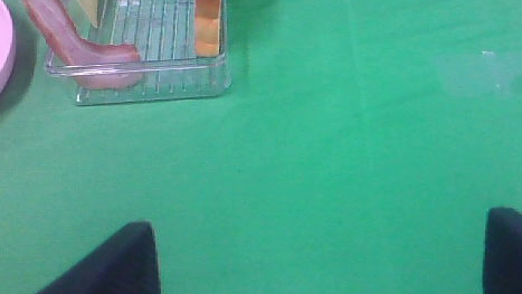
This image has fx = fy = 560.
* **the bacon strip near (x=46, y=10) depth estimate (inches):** 16.4
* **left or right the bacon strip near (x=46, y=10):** left
